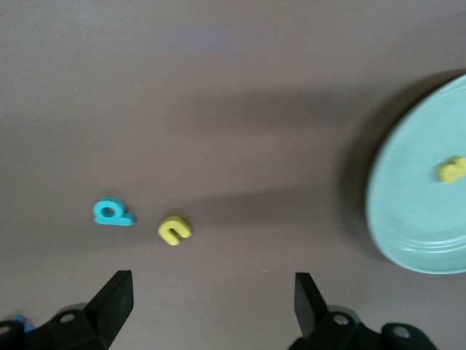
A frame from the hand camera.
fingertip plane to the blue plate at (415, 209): 11 cm
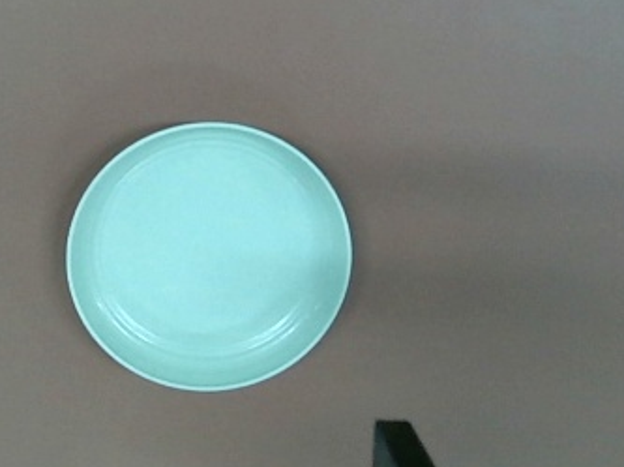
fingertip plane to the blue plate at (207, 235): 36 cm
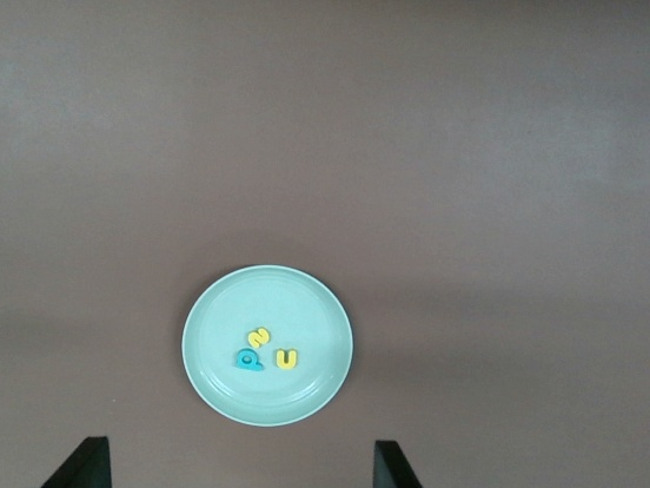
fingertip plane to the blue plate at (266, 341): 38 cm
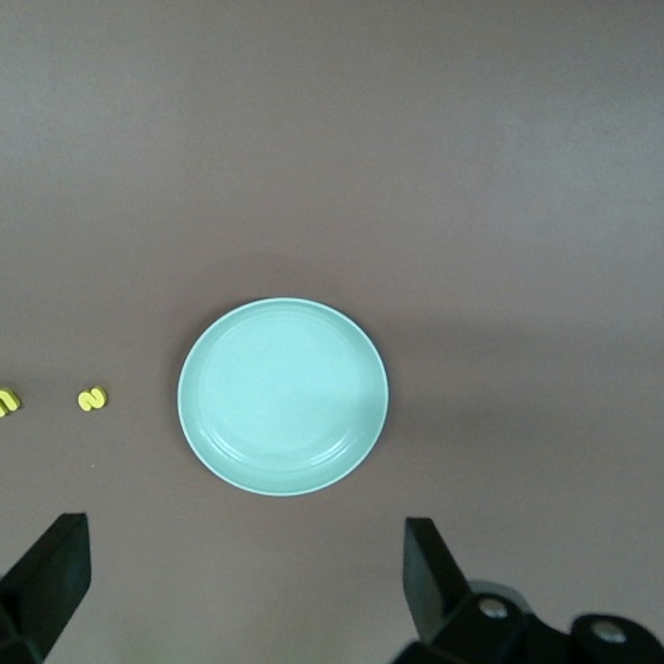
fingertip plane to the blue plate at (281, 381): 36 cm
